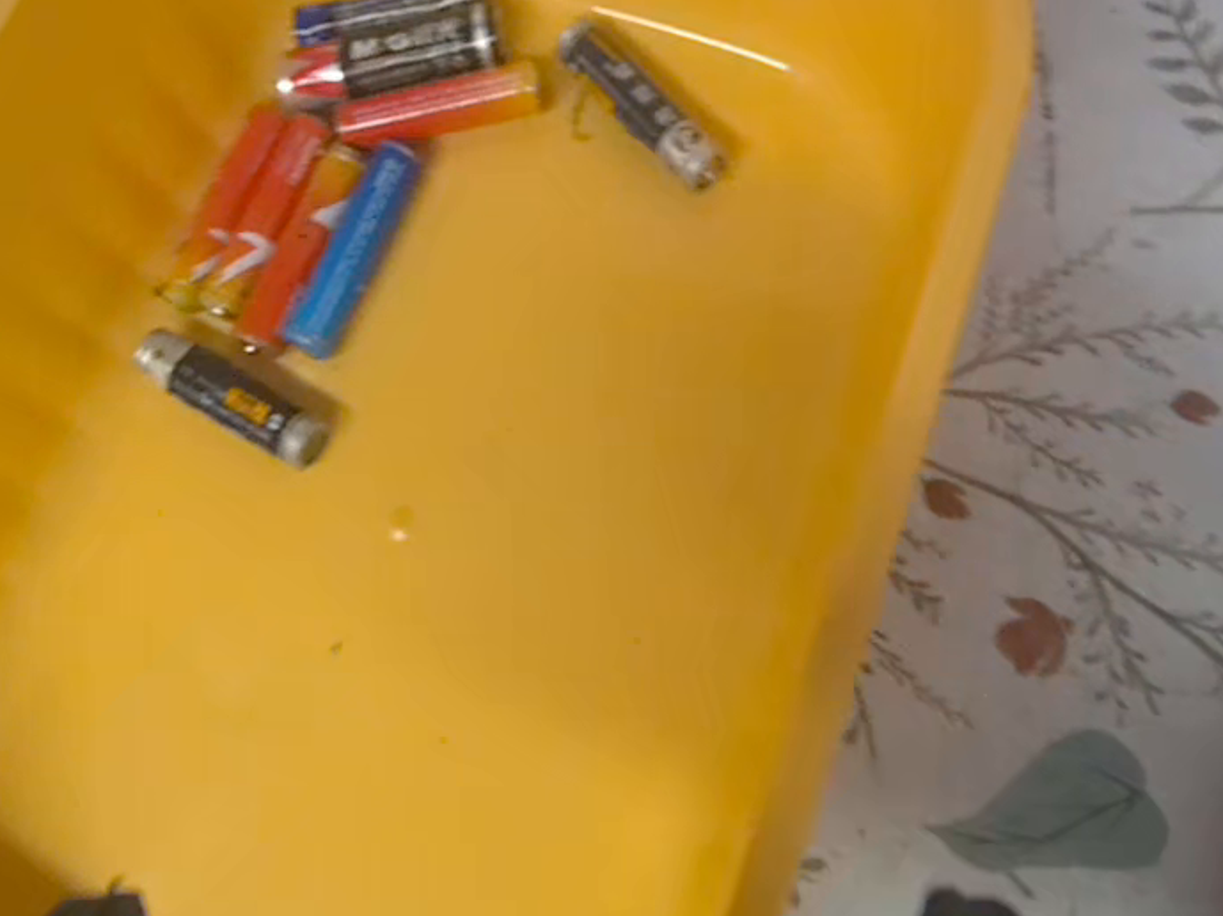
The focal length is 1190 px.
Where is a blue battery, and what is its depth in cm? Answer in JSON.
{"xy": [322, 313], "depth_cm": 23.5}
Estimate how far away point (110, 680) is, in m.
0.226
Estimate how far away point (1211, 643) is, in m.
0.193
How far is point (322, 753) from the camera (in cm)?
21.4
